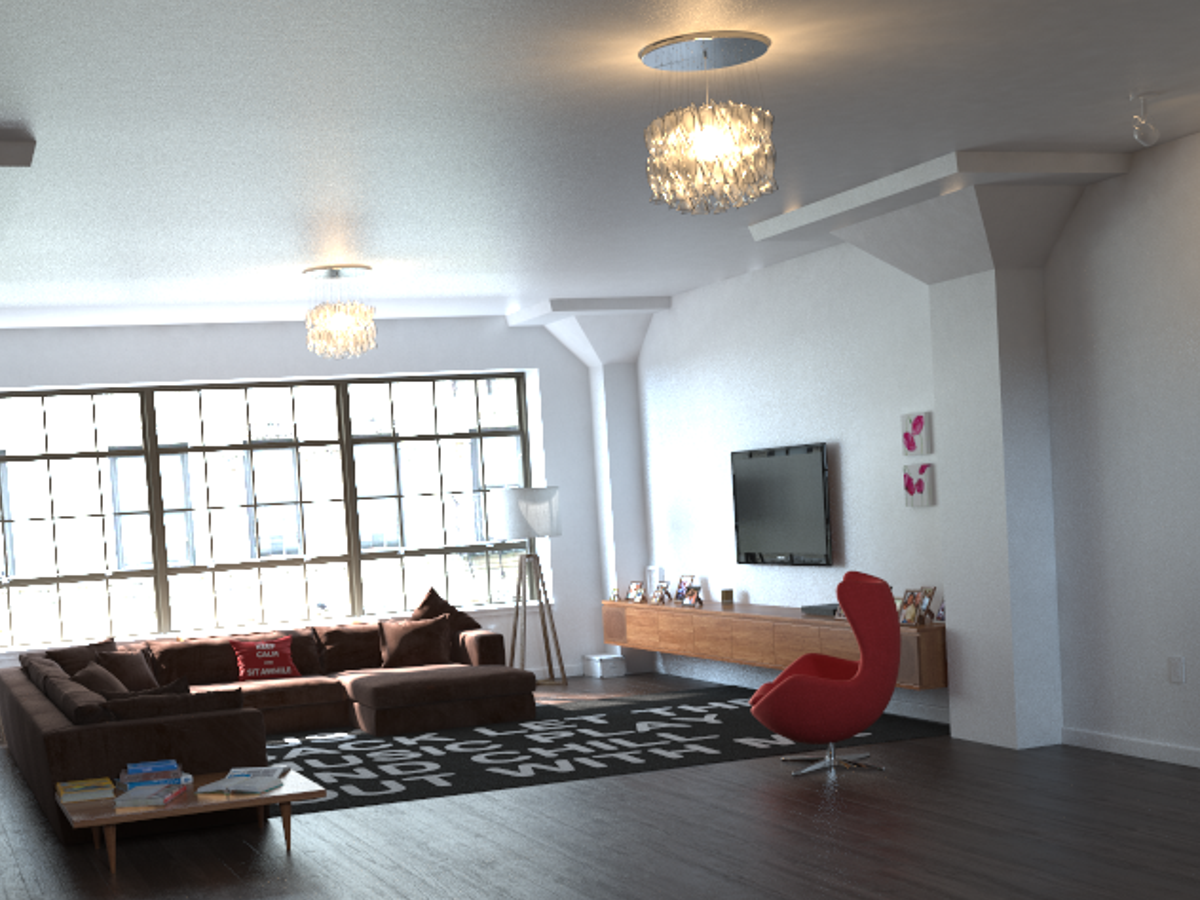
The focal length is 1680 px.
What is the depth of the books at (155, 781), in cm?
793.8
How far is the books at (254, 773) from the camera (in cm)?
804.1
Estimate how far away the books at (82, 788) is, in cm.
777.4
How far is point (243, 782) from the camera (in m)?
7.645
